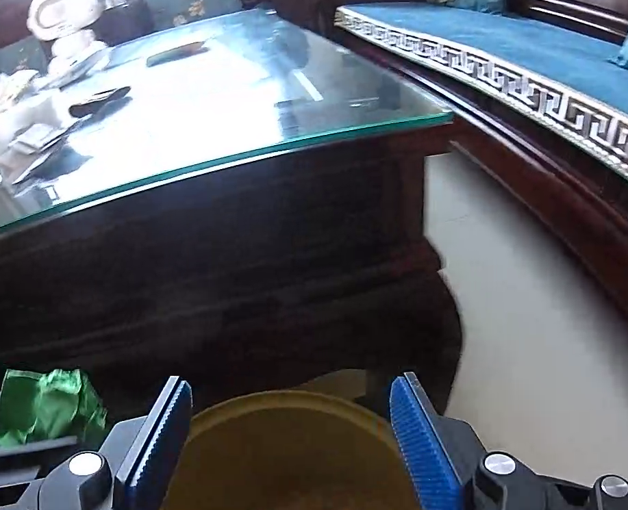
Input: Looking at this photo, what's the depth of the spot at pixel (x=299, y=71)? Tell me briefly.
Output: The spot at pixel (x=299, y=71) sits 44 cm from the camera.
Input: Estimate depth: the spot at pixel (x=152, y=488). Use a full sentence.
Output: In camera coordinates, the spot at pixel (x=152, y=488) has a depth of 8 cm.
Input: How far is the spot at pixel (x=497, y=207) from me, looking through this camera? Use a full sentence.
Output: By my estimate, the spot at pixel (x=497, y=207) is 105 cm from the camera.
Input: Need to know if the spot at pixel (x=446, y=431) is further from the camera than the spot at pixel (x=111, y=157).
Output: No
Input: Identify whichever of the spot at pixel (x=185, y=317) and the spot at pixel (x=612, y=426) lies farther from the camera. Use a full sentence.
Output: Between the spot at pixel (x=185, y=317) and the spot at pixel (x=612, y=426), the object deeper in the scene is the spot at pixel (x=612, y=426).
